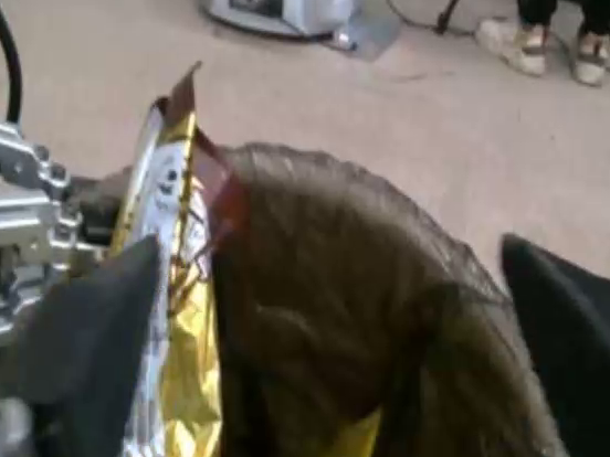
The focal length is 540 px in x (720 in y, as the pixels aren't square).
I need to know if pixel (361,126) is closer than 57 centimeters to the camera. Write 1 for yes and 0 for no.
0
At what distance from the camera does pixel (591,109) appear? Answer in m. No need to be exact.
Pixel (591,109) sits about 1.53 meters away.
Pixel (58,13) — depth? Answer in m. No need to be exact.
The depth is 1.57 meters.
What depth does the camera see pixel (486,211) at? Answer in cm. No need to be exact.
Roughly 114 centimeters from the viewpoint.
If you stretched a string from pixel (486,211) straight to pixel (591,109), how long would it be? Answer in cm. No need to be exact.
approx 61 centimeters
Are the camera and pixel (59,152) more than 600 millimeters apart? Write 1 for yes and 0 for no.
1
